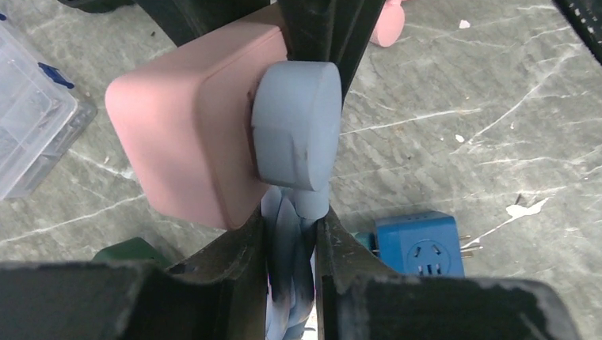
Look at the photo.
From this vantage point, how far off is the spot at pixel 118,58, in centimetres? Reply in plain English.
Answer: The camera sees the spot at pixel 118,58 at a depth of 37.4 centimetres.
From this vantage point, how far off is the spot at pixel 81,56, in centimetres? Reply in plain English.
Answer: The camera sees the spot at pixel 81,56 at a depth of 38.2 centimetres.
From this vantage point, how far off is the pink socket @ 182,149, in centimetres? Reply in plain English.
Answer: The camera sees the pink socket @ 182,149 at a depth of 7.8 centimetres.
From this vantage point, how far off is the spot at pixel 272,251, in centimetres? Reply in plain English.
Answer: The camera sees the spot at pixel 272,251 at a depth of 10.3 centimetres.
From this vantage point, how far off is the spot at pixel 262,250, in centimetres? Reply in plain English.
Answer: The camera sees the spot at pixel 262,250 at a depth of 9.1 centimetres.
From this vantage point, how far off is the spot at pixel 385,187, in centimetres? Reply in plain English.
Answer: The camera sees the spot at pixel 385,187 at a depth of 31.6 centimetres.
